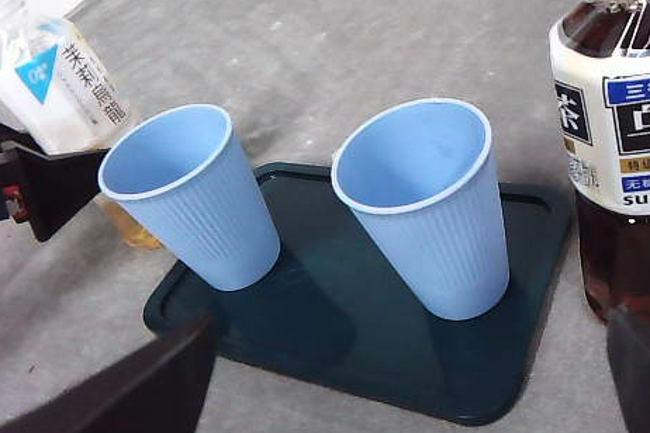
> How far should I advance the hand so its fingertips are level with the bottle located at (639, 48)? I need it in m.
0.107 m
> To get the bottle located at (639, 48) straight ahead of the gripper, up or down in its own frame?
up
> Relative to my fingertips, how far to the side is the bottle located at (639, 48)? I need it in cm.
7.4 cm to the right
